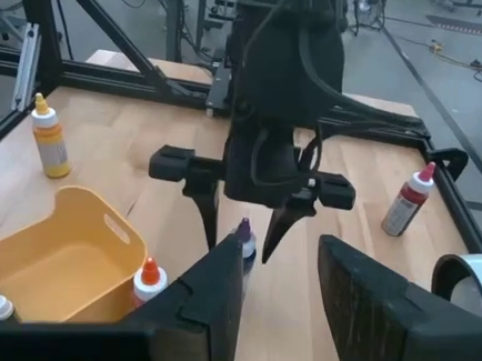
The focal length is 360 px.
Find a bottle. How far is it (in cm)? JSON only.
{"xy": [413, 194], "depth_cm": 47.6}
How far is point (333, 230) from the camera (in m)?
0.51
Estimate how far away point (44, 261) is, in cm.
39.5
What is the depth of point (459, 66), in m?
3.83
